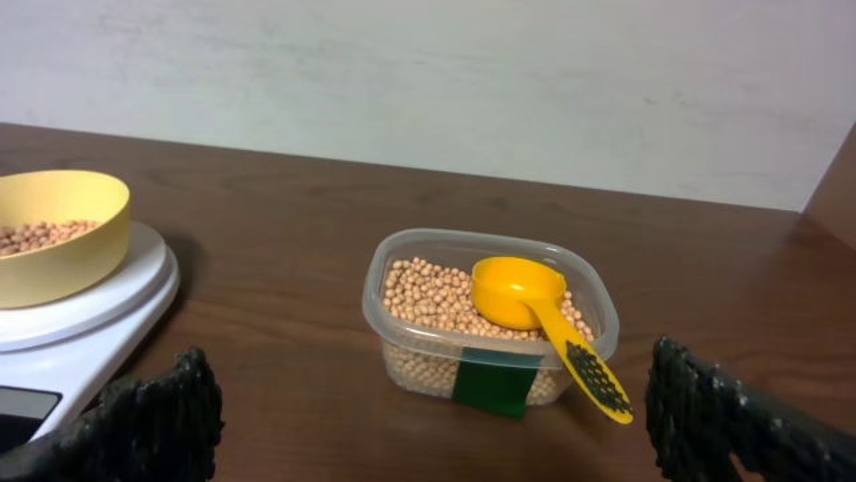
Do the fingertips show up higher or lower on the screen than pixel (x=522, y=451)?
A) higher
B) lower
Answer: A
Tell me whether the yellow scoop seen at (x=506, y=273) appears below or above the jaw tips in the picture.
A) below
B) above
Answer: B
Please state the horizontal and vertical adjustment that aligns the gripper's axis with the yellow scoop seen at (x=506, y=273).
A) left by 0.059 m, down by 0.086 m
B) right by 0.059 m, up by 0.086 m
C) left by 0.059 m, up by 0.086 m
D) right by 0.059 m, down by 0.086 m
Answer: D
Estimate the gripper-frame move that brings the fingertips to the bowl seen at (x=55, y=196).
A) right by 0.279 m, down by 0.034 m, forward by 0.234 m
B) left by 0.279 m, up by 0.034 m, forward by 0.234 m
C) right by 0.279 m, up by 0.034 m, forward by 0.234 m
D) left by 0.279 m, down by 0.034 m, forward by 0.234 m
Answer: D
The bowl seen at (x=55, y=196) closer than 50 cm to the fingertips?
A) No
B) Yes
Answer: B
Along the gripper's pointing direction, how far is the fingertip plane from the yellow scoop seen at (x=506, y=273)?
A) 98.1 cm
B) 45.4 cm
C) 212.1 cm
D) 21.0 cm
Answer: D
